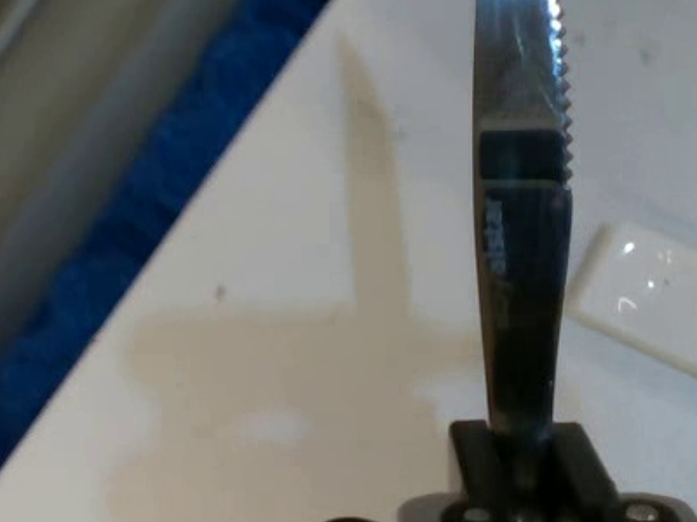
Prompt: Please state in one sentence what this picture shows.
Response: A dark, shiny, knife-like object with a serrated edge extends from a black fixture at the bottom of the view, above a pale surface.

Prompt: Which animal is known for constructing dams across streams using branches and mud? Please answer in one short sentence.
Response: The beaver is known for constructing such dams.

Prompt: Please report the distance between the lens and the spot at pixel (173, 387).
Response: ~0.347 meters

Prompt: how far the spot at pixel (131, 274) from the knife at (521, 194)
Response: ~0.481 meters

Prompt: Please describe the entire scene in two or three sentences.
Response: A dark, glossy, blade-like object with teeth along its right edge and light lettering on its face rises from black parts at the bottom of the image. Behind it is an off-white surface with faint shadows and small spots, and a shiny white object is partly visible on the right. A textured blue band runs diagonally along the left side, with a blurred greyish-beige area beyond it.

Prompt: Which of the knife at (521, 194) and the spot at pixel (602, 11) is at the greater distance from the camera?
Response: the spot at pixel (602, 11)

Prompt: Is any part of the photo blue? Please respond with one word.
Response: Yes

